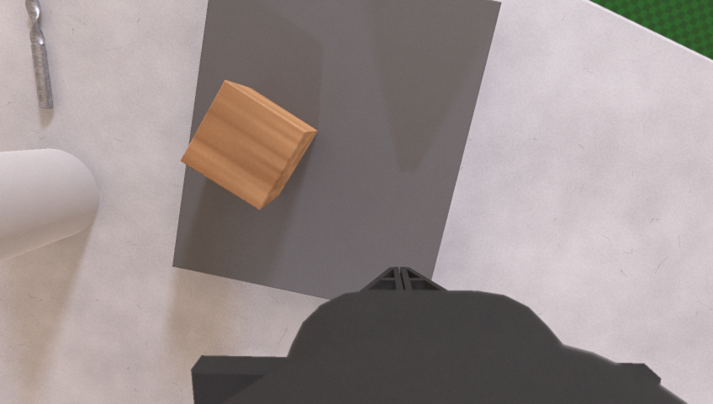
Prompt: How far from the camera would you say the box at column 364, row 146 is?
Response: about 18.6 centimetres

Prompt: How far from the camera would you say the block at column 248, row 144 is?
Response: about 15.4 centimetres

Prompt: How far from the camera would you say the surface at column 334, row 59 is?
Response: about 18.0 centimetres

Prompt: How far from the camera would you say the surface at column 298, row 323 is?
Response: about 22.9 centimetres

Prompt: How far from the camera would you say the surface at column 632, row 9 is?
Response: about 104.9 centimetres

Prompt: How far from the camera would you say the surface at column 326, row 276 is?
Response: about 19.7 centimetres

